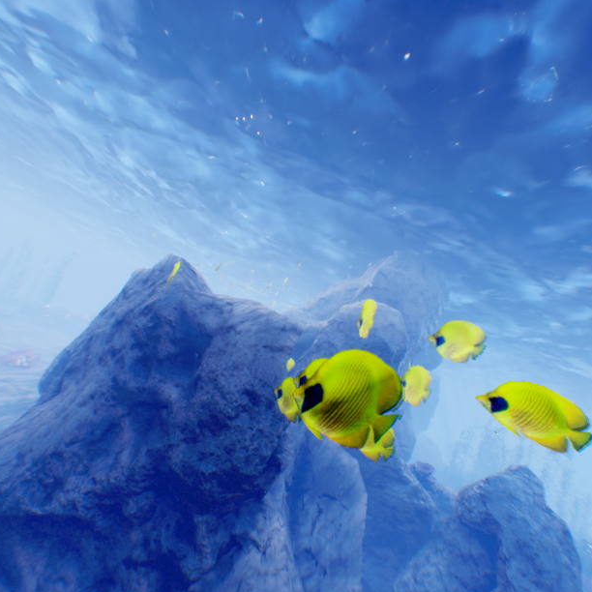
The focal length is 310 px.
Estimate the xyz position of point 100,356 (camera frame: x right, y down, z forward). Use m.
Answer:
(-4.34, 1.33, 6.88)

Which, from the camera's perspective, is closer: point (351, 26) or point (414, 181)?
point (351, 26)

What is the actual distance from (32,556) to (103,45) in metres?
13.4

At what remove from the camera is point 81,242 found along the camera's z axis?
2416 inches

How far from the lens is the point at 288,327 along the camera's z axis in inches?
255

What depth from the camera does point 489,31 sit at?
5933 mm

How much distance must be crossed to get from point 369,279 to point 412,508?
9.10m

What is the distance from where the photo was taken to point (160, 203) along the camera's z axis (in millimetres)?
22464

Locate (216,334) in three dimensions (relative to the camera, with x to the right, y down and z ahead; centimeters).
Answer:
(-162, 77, 631)

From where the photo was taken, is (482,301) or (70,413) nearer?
(70,413)

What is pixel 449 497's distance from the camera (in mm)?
11229

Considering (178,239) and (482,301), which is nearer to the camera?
(482,301)

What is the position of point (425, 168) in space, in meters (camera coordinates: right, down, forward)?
(4.16, -4.10, 9.91)

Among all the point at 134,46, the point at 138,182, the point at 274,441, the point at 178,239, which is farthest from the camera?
the point at 178,239

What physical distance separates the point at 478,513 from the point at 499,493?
31.5 inches

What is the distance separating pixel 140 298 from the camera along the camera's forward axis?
7294 mm

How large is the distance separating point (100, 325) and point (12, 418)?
563 centimetres

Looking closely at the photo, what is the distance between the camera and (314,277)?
2581 cm

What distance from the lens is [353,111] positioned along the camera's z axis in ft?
29.0

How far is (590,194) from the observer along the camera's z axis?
859cm

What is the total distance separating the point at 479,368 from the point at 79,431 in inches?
1592

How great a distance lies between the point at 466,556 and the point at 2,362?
859 inches

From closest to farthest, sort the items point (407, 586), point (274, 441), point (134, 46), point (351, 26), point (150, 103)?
point (274, 441) → point (351, 26) → point (407, 586) → point (134, 46) → point (150, 103)
